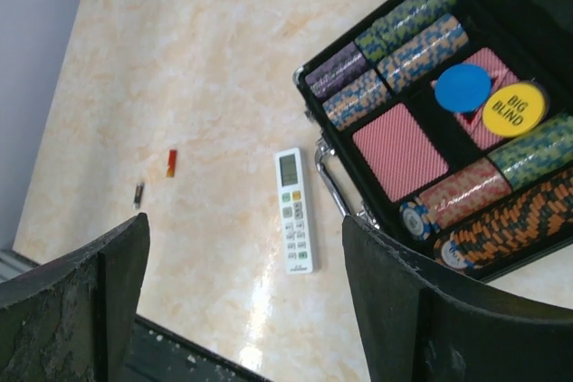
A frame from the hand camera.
The real-world width of the remote control seen at (291,176) is close to 3.6 cm.
End to end, the remote control seen at (291,176) spans about 14.8 cm.
The camera sees the case seen at (544,8) at a depth of 34.8 cm.
